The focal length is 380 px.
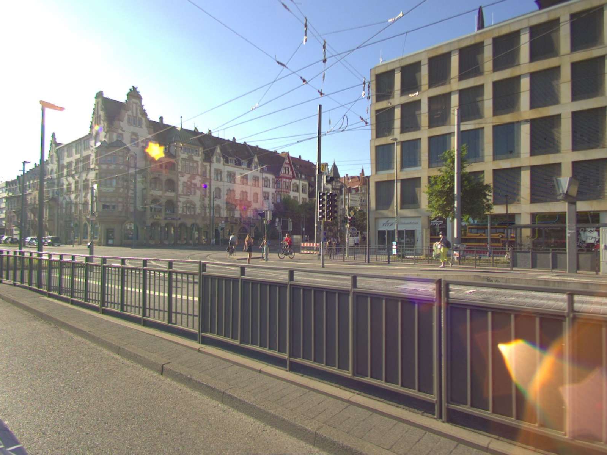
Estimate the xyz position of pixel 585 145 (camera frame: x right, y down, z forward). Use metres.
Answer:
(21.04, -5.98, 29.46)

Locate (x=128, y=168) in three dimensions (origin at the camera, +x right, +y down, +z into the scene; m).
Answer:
(-28.31, -9.18, 59.73)

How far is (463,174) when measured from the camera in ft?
93.2

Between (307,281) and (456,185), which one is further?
(456,185)

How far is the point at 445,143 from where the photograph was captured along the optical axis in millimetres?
35886

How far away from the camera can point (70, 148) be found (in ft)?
223

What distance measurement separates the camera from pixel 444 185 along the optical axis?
93.0 feet

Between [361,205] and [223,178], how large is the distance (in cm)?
4860

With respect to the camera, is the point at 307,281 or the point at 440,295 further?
the point at 307,281

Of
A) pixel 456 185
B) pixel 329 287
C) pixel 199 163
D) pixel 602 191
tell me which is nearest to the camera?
pixel 329 287

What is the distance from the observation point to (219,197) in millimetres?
74293

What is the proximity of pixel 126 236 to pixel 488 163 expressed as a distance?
5459 centimetres

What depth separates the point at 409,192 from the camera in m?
38.0

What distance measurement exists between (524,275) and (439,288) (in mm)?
3745

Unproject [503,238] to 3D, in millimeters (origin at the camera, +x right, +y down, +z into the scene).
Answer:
(16710, 898, 32609)

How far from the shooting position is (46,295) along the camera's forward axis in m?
8.43

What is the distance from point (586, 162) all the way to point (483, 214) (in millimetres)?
9987

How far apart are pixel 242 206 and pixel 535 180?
184ft

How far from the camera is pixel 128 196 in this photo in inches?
2349

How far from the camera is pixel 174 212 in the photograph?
211ft

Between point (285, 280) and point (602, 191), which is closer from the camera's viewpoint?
point (285, 280)

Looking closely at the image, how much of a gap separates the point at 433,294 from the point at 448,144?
28.4m

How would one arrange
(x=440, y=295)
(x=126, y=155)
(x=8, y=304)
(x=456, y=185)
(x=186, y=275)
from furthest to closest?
(x=126, y=155)
(x=456, y=185)
(x=186, y=275)
(x=440, y=295)
(x=8, y=304)
